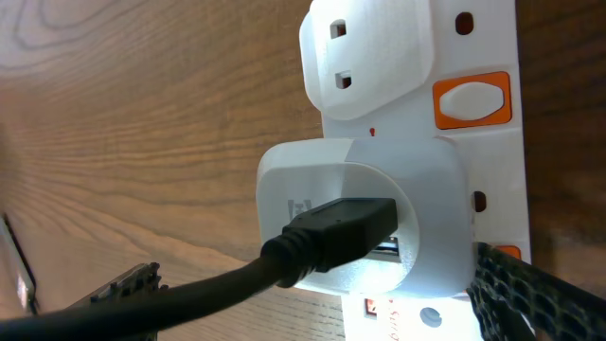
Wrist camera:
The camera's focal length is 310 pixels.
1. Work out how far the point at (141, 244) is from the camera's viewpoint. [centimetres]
26.9 centimetres
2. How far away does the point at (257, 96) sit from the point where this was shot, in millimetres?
172 millimetres
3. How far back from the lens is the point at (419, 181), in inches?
3.0 inches
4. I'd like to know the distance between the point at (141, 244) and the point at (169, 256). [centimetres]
4.3 centimetres
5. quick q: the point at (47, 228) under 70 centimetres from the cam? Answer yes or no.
Yes
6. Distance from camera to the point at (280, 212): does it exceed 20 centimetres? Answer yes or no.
No
